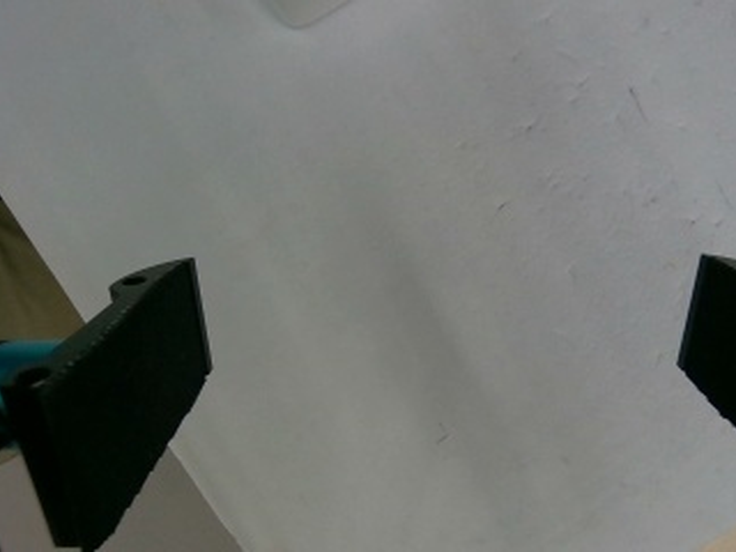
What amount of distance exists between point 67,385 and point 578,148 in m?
0.192

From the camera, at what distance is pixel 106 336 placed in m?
0.071

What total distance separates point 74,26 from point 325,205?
12.0cm

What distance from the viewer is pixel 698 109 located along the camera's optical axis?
0.635ft

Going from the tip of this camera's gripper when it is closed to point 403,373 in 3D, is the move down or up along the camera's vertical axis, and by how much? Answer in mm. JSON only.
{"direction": "down", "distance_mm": 34}

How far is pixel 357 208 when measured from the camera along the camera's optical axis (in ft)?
0.659

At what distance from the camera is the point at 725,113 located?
0.193 meters

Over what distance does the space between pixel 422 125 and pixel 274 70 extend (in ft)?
0.202

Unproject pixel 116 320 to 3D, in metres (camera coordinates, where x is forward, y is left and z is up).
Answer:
(0.074, 0.036, -0.006)

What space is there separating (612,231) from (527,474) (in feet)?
0.353

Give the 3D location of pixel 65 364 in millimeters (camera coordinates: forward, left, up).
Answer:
(65, 38, -11)

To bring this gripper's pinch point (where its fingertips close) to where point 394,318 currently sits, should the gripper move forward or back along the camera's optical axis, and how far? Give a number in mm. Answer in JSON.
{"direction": "forward", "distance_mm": 92}

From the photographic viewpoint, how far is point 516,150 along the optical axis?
0.647 ft

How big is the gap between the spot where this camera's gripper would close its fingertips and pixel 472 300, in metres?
0.095

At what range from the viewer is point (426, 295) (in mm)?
203

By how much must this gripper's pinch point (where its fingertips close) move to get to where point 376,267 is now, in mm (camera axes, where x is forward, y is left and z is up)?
(91, 11, 10)

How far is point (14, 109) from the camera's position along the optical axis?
0.665 feet

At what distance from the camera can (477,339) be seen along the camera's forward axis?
0.667 feet

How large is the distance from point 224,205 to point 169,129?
1.44 inches

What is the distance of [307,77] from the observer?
7.78 inches

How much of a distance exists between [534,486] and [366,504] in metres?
0.071

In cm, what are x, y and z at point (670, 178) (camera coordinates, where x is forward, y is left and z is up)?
(19.6, -12.3, 4.0)
